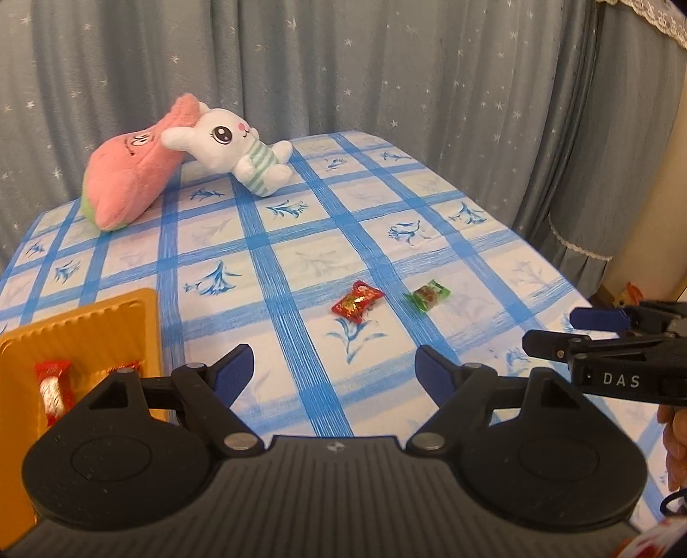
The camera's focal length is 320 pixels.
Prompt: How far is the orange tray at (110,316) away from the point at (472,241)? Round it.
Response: That's roughly 0.42 m.

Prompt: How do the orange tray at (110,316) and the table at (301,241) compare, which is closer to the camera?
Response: The orange tray is closest.

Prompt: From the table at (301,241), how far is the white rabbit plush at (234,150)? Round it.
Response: That's roughly 0.16 m.

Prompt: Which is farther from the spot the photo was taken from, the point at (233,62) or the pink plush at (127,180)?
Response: Probably the point at (233,62).

